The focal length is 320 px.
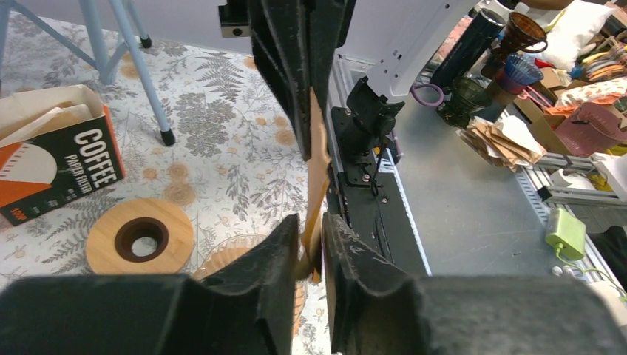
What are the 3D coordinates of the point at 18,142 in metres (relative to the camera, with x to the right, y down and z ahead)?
(-0.293, -0.038, 0.312)

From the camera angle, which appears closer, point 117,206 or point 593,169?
point 117,206

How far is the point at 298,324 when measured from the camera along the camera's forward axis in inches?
16.40

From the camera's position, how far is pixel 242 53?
70.9 centimetres

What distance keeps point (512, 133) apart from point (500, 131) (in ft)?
0.10

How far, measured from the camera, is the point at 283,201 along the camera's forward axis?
0.52 metres

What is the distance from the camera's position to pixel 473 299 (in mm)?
31

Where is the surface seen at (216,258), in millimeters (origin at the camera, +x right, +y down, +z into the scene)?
(-105, 82, 337)

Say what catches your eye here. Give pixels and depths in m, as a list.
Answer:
- orange coffee filter box [52, 163]: 0.354 m

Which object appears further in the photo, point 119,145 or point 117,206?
point 119,145

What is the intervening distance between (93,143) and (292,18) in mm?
342

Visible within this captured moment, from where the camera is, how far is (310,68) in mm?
155

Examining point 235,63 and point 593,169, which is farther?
point 593,169

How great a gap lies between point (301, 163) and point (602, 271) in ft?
2.17

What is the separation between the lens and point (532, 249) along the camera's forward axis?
630 millimetres

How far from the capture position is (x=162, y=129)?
49.1 cm

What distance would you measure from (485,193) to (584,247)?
24.1 centimetres

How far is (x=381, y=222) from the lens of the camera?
1.807 ft
